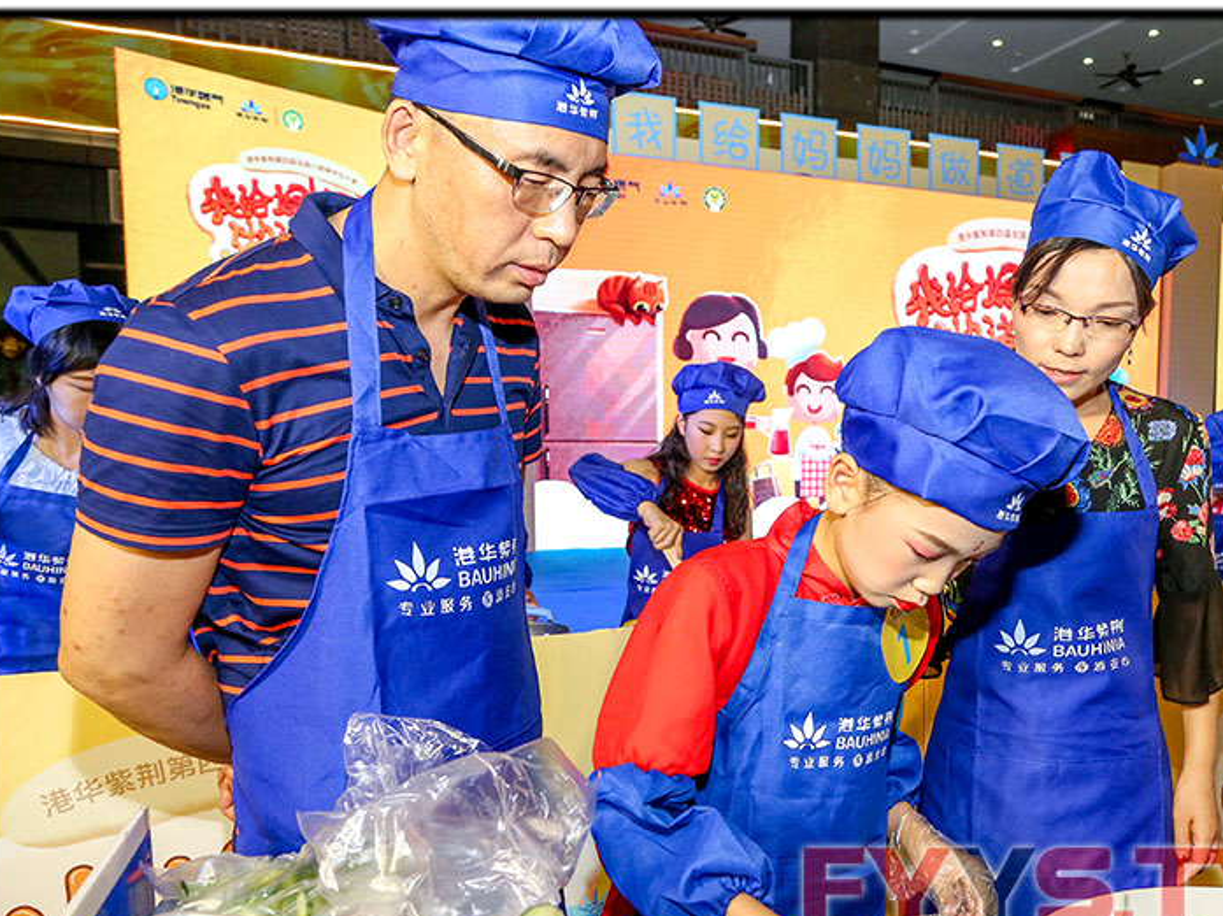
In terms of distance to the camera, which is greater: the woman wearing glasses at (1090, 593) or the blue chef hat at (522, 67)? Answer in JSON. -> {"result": "woman wearing glasses"}
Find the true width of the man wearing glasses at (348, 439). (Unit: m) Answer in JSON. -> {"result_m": 0.422}
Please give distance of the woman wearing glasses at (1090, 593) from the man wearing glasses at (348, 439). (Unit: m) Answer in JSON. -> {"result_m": 0.904}
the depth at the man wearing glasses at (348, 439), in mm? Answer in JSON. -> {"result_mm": 1248}
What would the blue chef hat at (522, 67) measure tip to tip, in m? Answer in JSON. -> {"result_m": 0.248}
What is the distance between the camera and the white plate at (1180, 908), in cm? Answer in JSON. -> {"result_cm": 127.6}
